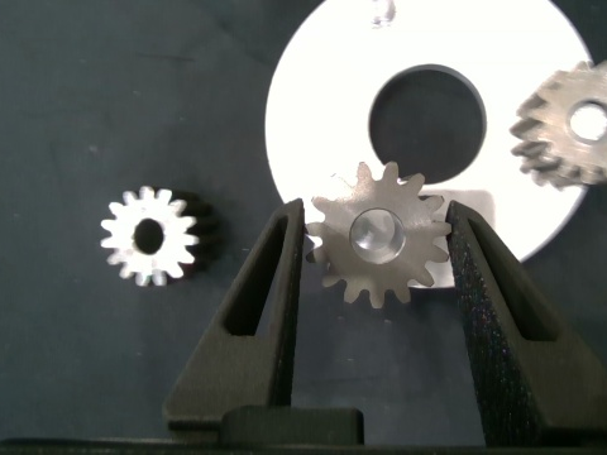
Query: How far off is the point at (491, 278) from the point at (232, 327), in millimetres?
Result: 57 mm.
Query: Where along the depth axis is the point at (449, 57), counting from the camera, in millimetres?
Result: 166 mm.
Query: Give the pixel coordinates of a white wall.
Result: Not in frame.
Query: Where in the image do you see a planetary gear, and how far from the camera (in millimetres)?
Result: (376, 243), 119 mm
